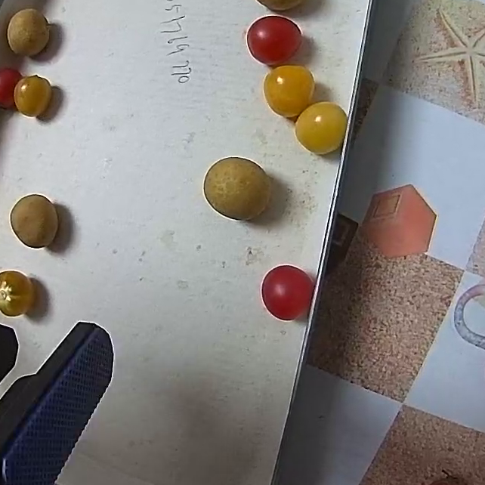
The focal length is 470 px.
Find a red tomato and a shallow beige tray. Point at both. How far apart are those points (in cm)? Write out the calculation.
Red tomato: pixel (285, 293), depth ≈ 18.0 cm
Shallow beige tray: pixel (359, 72), depth ≈ 17.7 cm
Offset across the image ≈ 9.1 cm
Depth offset = 18.0 - 17.7 = 0.3 cm
Total distance = √(offset across the image² + depth offset²) = √(9.1² + 0.3²) = 9.1 cm
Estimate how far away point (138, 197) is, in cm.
20.8
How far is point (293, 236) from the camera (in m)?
0.199
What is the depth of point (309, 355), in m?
0.194
